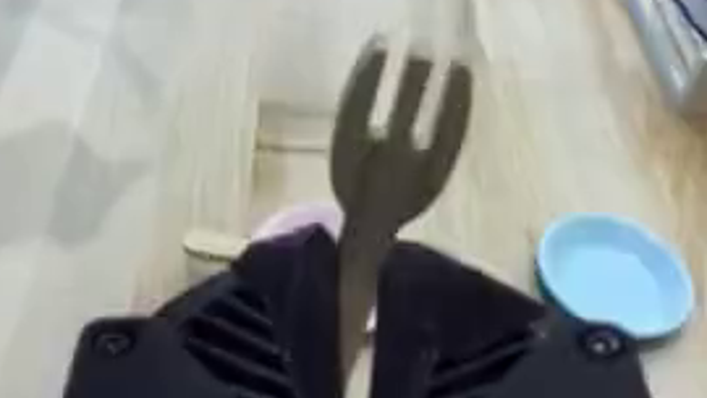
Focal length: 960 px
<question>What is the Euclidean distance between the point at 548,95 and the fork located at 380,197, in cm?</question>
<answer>From the point at 548,95 to the fork located at 380,197 it is 40.8 centimeters.</answer>
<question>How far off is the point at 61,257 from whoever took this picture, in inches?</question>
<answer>The depth of the point at 61,257 is 17.0 inches.</answer>
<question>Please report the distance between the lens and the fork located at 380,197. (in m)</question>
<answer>The distance from the camera to the fork located at 380,197 is 0.202 meters.</answer>
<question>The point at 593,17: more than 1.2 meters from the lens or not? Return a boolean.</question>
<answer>False</answer>
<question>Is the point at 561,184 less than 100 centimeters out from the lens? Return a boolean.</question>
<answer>True</answer>
